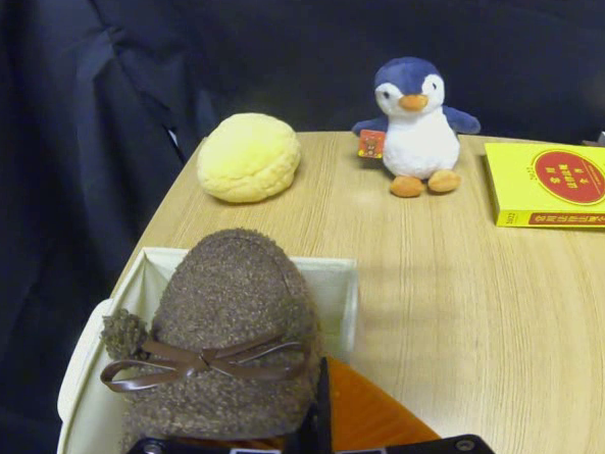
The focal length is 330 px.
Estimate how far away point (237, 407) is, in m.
0.092
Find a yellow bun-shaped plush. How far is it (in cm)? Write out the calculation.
Position in the image: (248, 157)
Edge pixels: (196, 158), (300, 158)
Apparent size = 300 - 196 = 104 px
True size: about 16.2 cm
Distance from the camera = focal length * true size / apparent size = 330 * 16.2 / 104 = 51.4 cm
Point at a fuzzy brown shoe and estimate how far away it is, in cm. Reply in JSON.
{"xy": [230, 325], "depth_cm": 12.7}
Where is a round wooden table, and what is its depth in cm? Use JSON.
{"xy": [516, 335], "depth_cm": 33.1}
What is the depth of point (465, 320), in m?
0.359
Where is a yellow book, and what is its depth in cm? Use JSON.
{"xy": [560, 187], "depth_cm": 41.0}
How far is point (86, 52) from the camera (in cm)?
55.0
